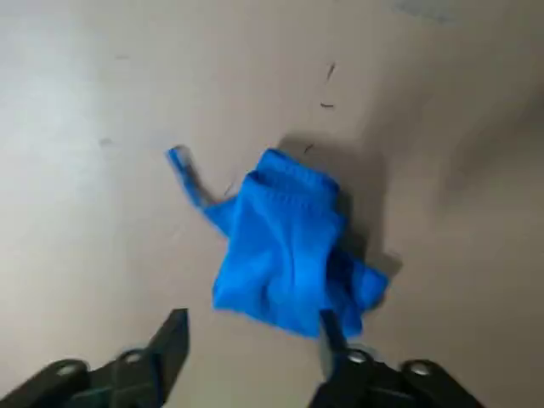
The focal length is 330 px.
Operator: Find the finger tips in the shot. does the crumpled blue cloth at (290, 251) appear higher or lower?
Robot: higher
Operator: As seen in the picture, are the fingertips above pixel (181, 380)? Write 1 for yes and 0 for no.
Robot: 1
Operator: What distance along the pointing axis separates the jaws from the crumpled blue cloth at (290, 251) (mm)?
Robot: 48
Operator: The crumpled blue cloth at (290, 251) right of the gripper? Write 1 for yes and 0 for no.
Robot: 1
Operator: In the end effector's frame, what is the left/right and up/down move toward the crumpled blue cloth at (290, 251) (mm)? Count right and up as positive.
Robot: [19, 21]
